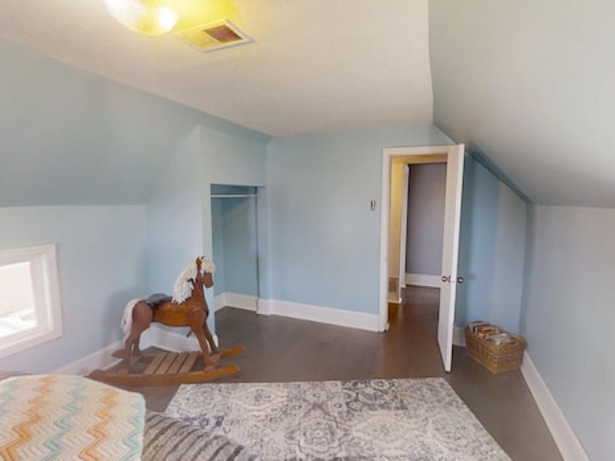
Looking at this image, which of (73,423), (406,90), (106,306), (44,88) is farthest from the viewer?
(106,306)

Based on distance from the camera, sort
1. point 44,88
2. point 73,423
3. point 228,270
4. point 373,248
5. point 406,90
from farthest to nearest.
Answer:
point 228,270 > point 373,248 > point 406,90 > point 44,88 > point 73,423

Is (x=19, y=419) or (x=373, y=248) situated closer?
(x=19, y=419)

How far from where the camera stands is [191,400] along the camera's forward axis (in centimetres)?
235

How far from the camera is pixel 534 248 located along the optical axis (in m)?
2.71

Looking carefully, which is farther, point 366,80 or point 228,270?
point 228,270

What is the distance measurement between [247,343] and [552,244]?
2.88 m

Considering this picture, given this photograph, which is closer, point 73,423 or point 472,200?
point 73,423

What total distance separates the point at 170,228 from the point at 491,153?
2917 millimetres

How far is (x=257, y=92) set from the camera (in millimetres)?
2166

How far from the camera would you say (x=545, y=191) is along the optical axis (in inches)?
84.1

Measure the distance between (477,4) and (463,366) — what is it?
285 centimetres

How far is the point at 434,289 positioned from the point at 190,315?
419 cm

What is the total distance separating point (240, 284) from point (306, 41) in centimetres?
337

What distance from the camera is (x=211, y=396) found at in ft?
7.86

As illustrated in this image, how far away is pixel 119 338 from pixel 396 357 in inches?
108

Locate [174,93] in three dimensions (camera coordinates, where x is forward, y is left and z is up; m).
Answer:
(2.19, 0.96, 0.99)

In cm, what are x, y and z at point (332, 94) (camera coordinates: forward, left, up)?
(224, -18, 100)

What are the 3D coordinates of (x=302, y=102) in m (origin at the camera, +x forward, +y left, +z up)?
(2.43, 0.04, 1.02)

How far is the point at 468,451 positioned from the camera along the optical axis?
73.9 inches

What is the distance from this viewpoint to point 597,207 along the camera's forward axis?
171cm

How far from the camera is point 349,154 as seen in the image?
11.5 feet

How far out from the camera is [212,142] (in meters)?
2.96
